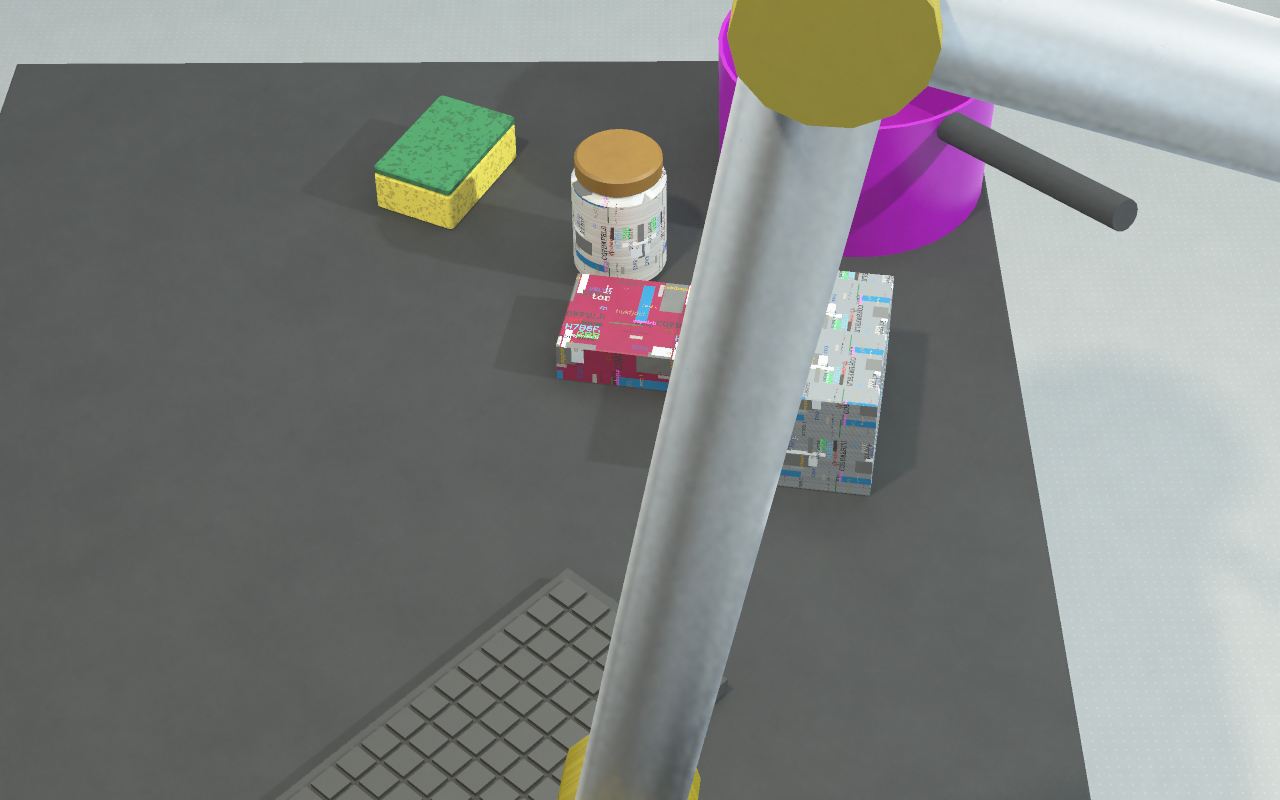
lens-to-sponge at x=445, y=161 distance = 1.6 metres.
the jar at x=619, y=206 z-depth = 1.5 metres.
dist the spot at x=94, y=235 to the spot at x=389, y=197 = 0.2 metres.
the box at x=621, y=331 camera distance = 1.5 metres.
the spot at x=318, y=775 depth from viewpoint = 1.3 metres.
